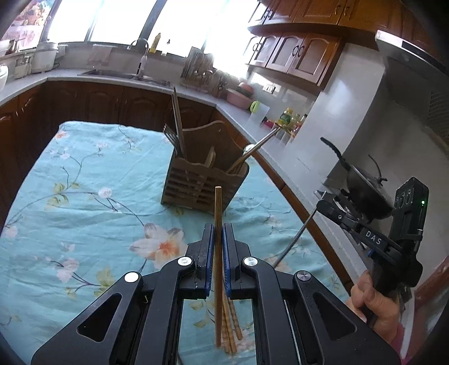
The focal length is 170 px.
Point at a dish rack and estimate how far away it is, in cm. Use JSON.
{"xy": [190, 181], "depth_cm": 32.7}
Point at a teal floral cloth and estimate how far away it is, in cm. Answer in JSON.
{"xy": [87, 219], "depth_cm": 24.0}
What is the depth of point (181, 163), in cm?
30.0
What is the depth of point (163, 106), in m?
1.15
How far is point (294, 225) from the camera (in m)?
0.48
